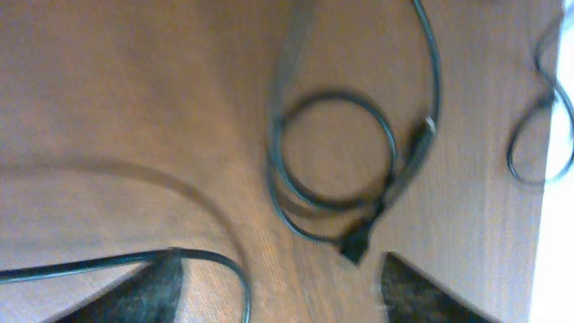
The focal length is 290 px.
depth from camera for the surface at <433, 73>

Around 27.3 cm.

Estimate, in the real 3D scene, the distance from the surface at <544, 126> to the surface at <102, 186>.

roughly 52.2 cm

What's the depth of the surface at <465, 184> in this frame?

Depth: 34.1 cm.

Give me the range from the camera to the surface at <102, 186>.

16.7 cm, roughly.

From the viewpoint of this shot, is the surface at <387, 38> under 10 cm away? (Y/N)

N.

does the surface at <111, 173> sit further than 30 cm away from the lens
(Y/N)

N.

